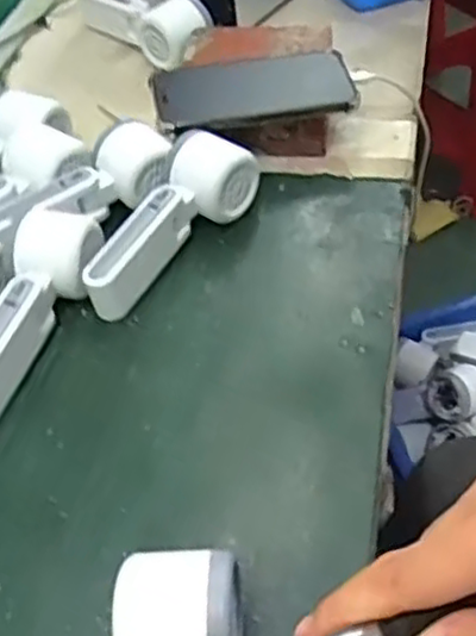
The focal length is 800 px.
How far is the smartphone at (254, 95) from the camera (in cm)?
64.2
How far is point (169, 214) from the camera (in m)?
0.55
